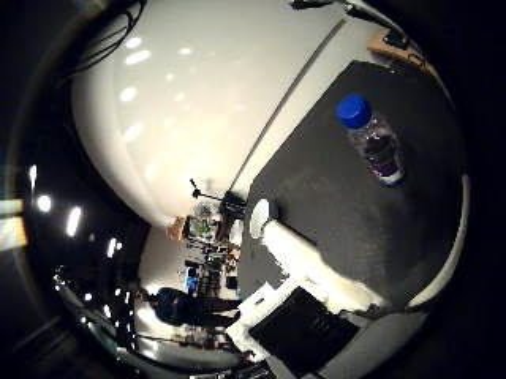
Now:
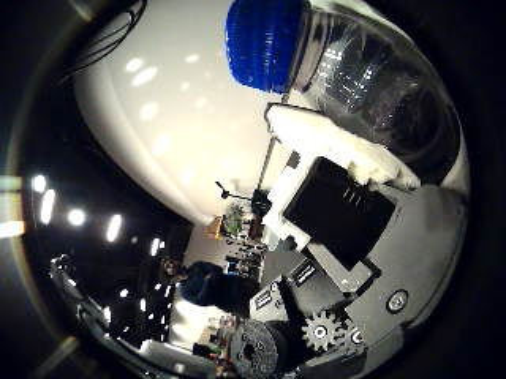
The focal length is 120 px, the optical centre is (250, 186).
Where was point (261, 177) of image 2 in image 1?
[235, 179]
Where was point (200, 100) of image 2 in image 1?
[196, 97]
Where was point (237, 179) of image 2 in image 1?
[212, 179]
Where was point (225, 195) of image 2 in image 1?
[196, 193]
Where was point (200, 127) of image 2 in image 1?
[187, 122]
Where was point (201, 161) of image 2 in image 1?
[178, 157]
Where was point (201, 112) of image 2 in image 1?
[194, 109]
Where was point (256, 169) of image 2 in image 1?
[232, 171]
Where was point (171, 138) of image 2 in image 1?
[152, 128]
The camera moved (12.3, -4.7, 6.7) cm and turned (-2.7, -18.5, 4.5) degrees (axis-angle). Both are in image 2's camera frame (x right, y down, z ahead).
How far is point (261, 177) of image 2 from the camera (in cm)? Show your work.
Same point in image 1: (235, 179)
Lens distortion: small
Corrected for the turn = (235, 179) rotated by (2.7, 18.5, -4.5) degrees = (273, 173)
Disparity in x = 273 - 261 = 12 px
Pixels from centre = 273 - 250 = 23 px
Depth = (focal length * move right - pixels from centre * move ahead) / disparity = (120 * 12.3 - 23 * 6.7) / 12 = (1476 - 154.1) / 12 = 1321.9 / 12 = 110.2 cm
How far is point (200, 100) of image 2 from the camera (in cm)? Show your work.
Same point in image 1: (196, 97)
Lens distortion: too large to triangulate
Depth by eye ≈ 56.7 cm
